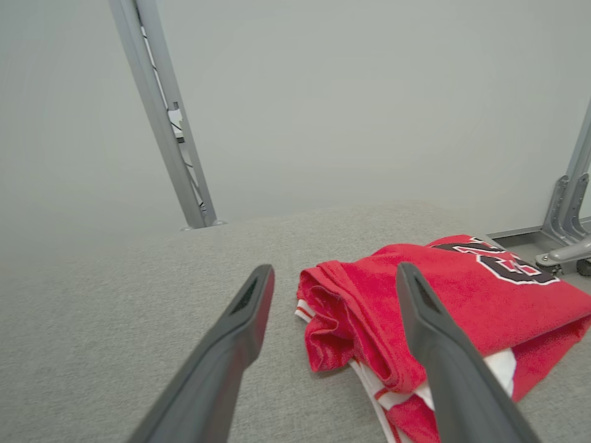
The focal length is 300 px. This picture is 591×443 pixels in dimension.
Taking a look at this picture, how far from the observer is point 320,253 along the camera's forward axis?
33.5cm

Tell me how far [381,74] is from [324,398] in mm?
652

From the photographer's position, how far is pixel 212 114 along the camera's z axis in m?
0.658

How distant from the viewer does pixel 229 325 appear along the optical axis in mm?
80

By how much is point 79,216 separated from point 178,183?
0.734 ft

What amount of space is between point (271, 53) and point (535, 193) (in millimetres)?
804

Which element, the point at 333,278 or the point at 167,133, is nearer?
the point at 333,278

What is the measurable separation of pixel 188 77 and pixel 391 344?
63.2 centimetres

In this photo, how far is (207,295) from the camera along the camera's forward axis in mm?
288

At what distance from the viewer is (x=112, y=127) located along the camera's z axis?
0.643m

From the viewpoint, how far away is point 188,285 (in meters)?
0.307

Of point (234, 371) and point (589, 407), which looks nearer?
point (234, 371)

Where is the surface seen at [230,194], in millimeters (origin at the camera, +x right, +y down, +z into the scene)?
(-151, -62, 740)

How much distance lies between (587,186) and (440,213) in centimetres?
74.5

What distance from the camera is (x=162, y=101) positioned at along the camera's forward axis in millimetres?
639

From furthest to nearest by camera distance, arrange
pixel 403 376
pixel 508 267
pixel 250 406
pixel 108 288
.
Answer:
pixel 108 288 > pixel 508 267 > pixel 250 406 > pixel 403 376

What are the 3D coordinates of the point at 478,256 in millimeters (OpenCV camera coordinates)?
(150, 28, 232)

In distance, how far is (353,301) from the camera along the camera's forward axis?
183 mm

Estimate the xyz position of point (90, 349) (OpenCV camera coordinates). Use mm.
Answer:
(-159, 100, 244)

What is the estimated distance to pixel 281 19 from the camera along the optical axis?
0.596 m

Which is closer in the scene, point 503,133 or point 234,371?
point 234,371

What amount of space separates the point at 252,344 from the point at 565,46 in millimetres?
949

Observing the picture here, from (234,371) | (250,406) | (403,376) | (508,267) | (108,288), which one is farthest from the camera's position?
(108,288)
